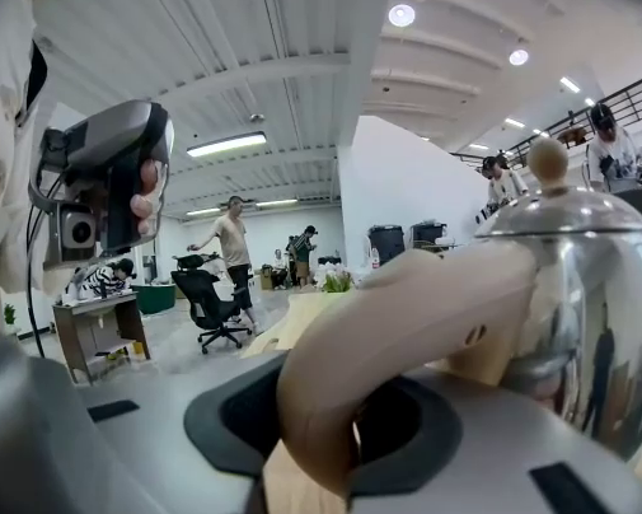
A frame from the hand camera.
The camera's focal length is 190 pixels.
the point at x=240, y=144 depth (meters) = 2.31
the point at x=280, y=224 depth estimate (meters) = 5.60
dist the point at x=239, y=303 to the point at x=425, y=225 (meters) = 3.07
viewer distance to the point at x=422, y=98 (meters) = 4.79
